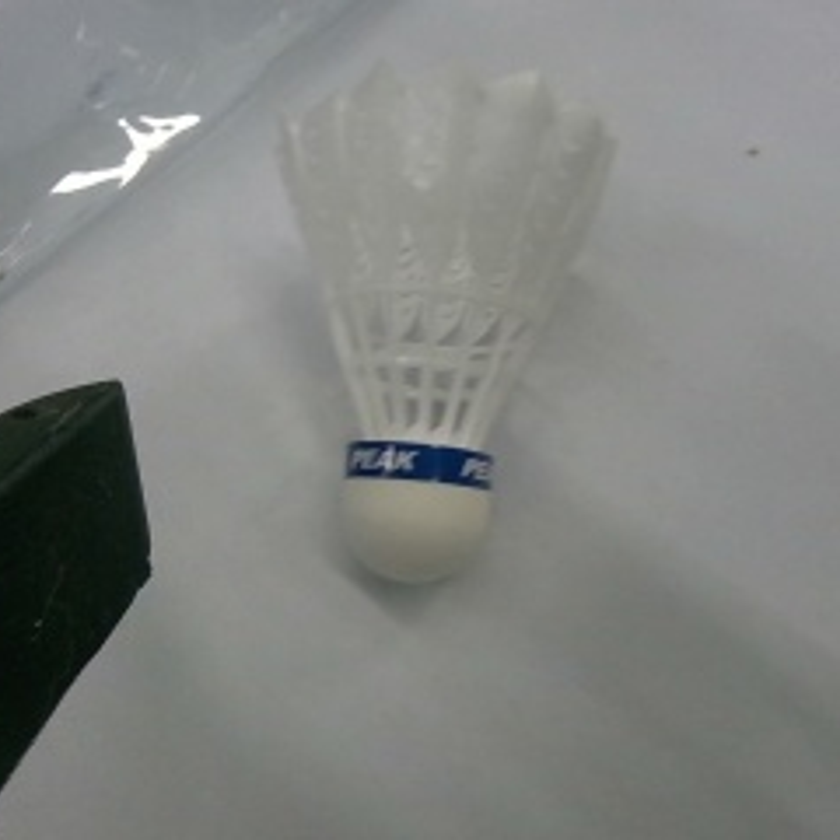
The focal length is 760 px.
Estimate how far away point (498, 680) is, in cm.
13.4
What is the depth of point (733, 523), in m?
0.142
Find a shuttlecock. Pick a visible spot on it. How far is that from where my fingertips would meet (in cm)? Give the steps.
Where the fingertips would meet: at (524, 464), depth ≈ 11.2 cm
Shuttlecock: at (446, 169), depth ≈ 13.4 cm
Ahead = object depth - fingertip depth = 13.4 - 11.2 = 2.2 cm
Right of the fingertips ≈ -1.2 cm
Down from the fingertips ≈ -5.0 cm
Total distance = sqrt(ahead^2 + right^2 + down^2) = sqrt(2.2^2 + (-1.2)^2 + (-5.0)^2) = 5.6 cm
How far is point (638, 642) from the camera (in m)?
0.135
